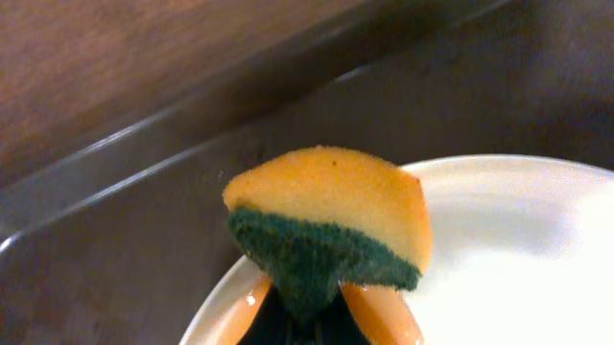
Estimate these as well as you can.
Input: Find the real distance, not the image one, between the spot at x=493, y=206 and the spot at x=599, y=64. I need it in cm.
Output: Around 5.8 centimeters.
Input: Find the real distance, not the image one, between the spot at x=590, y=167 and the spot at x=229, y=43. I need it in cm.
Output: Around 12.2 centimeters.
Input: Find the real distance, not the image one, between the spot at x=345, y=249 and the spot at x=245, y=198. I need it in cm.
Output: Around 2.8 centimeters.
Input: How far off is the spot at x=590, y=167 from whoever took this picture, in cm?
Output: Around 9.3 centimeters.
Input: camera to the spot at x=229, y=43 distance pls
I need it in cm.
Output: Around 10.9 centimeters.
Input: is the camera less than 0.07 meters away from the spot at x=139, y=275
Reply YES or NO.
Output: NO.
